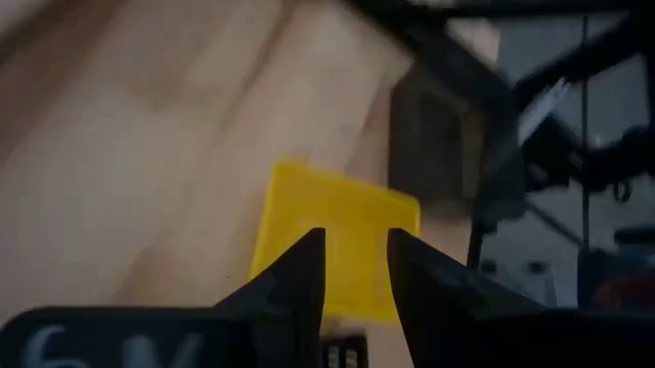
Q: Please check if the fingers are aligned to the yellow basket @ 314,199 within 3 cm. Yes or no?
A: No
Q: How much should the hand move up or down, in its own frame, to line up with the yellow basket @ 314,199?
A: Down 58 mm
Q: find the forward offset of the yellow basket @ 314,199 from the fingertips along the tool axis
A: Approx. 181 mm
